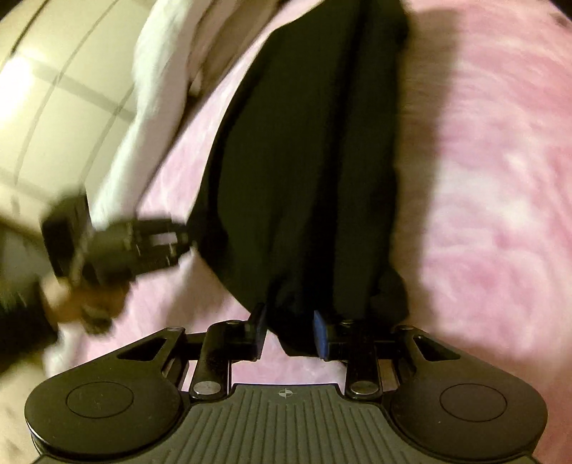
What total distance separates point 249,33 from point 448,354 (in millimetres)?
787

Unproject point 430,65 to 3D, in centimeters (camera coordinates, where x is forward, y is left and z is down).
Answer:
(16.1, -12.6, -15.0)

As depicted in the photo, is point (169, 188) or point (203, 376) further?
point (169, 188)

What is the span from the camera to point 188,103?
639 millimetres

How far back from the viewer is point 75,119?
1411mm

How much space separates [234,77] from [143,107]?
27.5 centimetres

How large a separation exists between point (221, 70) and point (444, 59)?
0.614 m

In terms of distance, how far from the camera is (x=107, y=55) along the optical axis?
1290mm

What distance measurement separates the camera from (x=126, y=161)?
614mm

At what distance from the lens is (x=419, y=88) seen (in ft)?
0.544

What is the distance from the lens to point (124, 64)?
55.24 inches

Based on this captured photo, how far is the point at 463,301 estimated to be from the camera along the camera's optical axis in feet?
0.439

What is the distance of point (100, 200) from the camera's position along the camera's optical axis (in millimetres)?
671

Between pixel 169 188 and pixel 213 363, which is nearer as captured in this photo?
pixel 213 363

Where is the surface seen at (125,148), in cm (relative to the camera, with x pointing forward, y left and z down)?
(61.0, 42.5, -26.0)

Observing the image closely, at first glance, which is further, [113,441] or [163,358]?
[163,358]

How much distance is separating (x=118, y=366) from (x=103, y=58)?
7.399 feet
